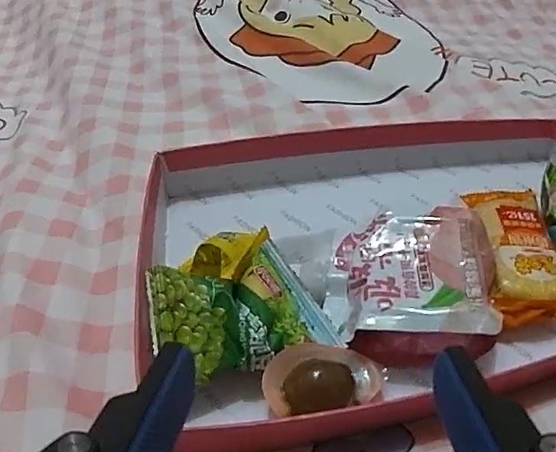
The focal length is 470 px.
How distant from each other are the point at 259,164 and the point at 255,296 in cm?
11.2

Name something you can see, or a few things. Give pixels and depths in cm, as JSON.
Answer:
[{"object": "pink bun packet", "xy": [408, 283], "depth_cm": 18.6}, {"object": "wrapped brown egg", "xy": [320, 386], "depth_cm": 16.8}, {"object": "red-rimmed tray", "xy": [331, 141], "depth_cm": 28.2}, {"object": "green pea packet", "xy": [193, 321], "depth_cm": 17.9}]

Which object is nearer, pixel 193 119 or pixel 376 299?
pixel 376 299

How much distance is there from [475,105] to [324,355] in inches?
11.41

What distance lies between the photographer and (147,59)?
422 mm

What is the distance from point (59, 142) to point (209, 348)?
244 mm

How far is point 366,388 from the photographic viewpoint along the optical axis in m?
0.17

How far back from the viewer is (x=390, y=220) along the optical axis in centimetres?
21.4

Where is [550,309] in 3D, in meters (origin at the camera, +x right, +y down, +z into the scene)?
(0.125, 0.039, 0.188)

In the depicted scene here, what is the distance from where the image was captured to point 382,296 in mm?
183

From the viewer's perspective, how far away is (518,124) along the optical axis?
0.963ft

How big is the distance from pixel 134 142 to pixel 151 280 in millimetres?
163

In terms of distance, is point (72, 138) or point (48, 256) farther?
point (72, 138)

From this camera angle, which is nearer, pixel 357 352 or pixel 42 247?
pixel 357 352

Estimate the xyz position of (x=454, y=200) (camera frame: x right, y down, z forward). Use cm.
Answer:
(10.7, -1.6, 27.0)

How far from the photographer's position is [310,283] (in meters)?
0.21

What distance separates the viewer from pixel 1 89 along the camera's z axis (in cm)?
41.2

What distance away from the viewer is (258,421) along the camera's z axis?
14.2 cm
